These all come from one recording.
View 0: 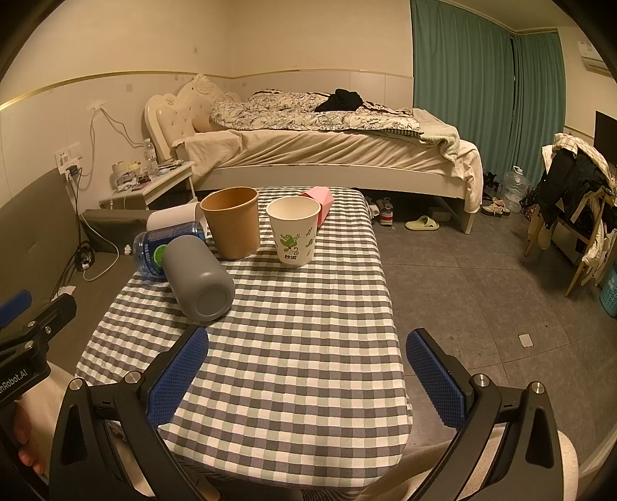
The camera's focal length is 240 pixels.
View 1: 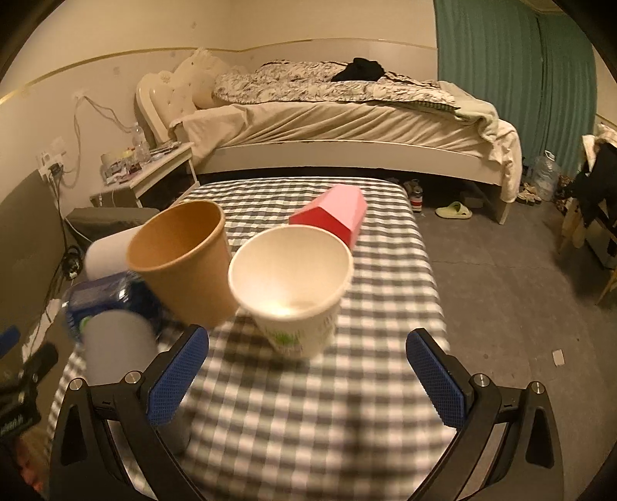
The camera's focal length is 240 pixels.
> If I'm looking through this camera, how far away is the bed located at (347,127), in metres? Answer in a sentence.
I'd estimate 0.964 m.
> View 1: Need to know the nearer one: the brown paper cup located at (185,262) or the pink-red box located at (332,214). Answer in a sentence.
The brown paper cup is the nearer one.
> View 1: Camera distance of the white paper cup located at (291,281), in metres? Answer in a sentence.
It's about 0.167 m away.
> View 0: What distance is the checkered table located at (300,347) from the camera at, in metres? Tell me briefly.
0.230 m from the camera.
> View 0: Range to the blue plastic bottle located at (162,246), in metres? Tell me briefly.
0.288 m, roughly.
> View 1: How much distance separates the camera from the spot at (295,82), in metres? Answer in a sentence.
I'd say 1.211 m.
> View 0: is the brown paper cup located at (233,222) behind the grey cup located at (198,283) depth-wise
yes
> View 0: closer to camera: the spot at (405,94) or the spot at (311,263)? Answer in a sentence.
The spot at (311,263) is closest.
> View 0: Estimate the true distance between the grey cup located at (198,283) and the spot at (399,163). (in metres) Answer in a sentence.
It's about 1.275 m.
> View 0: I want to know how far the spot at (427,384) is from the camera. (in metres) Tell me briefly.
Maybe 0.079 m.
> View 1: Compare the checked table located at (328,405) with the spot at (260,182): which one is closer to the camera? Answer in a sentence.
The checked table located at (328,405) is closer.
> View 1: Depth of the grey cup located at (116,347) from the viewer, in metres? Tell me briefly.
Looks like 0.111 m.
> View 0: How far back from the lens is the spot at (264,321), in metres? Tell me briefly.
Close to 0.258 m.
